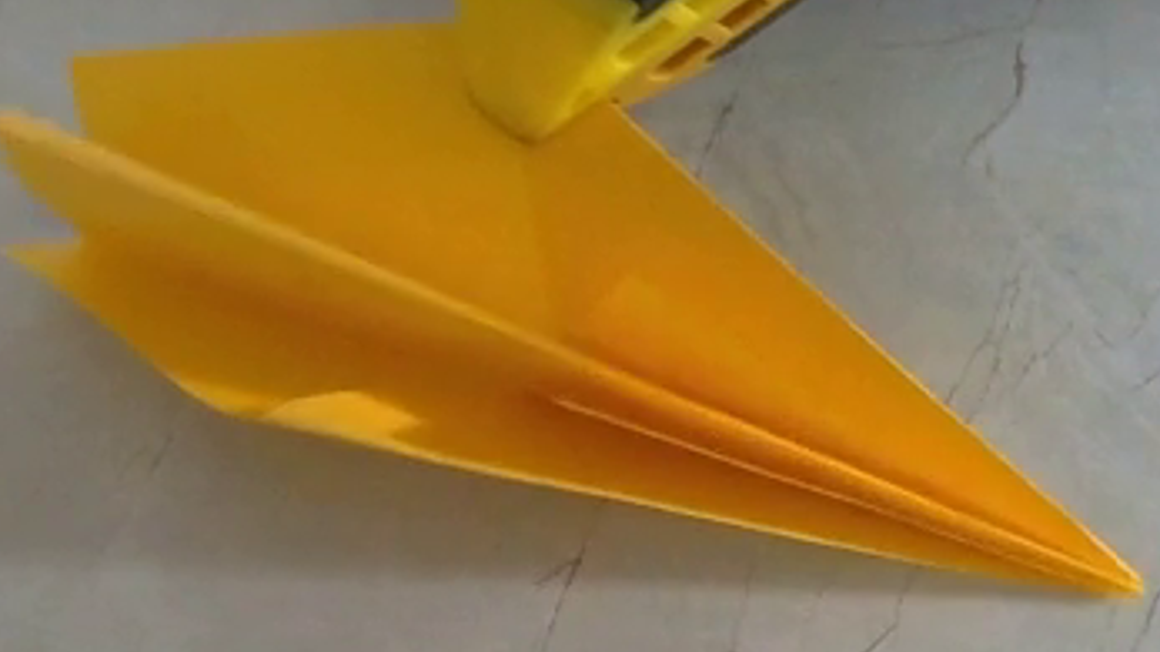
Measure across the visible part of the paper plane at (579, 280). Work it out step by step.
Real size ≈ 6.3 cm
Opposite edges: (533, 479), (620, 111)
Apparent size = √((620 - 533)² + (479 - 111)²) = 378 px
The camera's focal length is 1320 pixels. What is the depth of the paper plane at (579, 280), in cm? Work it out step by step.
Distance = focal length × real size / apparent size = 1320 × 6.3 / 378 = 22.0 cm
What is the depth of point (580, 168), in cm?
22.1
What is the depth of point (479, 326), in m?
0.216
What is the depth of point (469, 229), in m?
0.225
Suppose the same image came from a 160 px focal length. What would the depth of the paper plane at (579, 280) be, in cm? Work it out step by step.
Distance = focal length × real size / apparent size = 160 × 6.3 / 378 = 2.7 cm
